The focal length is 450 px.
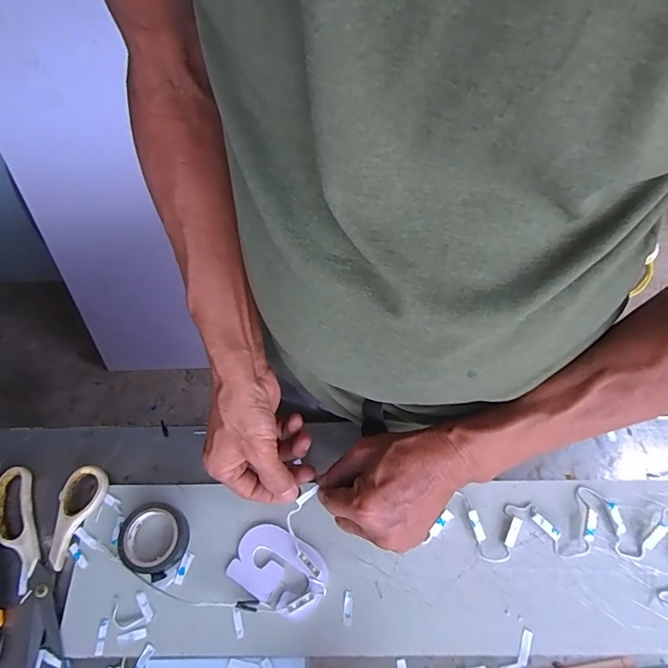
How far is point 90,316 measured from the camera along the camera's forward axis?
1140 mm

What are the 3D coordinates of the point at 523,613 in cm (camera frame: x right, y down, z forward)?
(15.9, 23.5, 37.6)

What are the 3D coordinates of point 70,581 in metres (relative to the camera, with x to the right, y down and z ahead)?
(-0.235, 0.222, 0.393)

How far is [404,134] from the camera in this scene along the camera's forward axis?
0.692 feet

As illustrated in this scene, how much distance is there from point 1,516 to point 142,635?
179 millimetres

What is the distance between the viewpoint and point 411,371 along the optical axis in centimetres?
28.1

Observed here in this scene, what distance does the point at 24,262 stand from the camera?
158.8 centimetres

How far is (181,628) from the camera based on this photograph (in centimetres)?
37.4

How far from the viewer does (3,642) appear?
0.374 metres

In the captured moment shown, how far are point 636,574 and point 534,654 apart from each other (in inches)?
4.52

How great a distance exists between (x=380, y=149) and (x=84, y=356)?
1.351m

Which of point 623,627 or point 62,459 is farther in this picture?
point 62,459

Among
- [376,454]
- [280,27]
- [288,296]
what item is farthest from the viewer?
[376,454]

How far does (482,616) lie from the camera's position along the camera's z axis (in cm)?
37.8

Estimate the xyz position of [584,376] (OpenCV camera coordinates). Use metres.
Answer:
(0.173, 0.030, 0.313)

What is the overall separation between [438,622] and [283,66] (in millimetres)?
418

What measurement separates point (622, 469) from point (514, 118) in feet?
1.287

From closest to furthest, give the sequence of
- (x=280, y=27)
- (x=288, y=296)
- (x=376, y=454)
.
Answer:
(x=280, y=27) → (x=288, y=296) → (x=376, y=454)

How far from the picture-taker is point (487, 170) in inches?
8.82

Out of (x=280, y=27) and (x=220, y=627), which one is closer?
(x=280, y=27)

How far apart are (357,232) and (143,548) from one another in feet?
1.154

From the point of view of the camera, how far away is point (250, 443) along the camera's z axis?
14.08 inches

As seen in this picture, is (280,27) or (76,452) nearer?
(280,27)
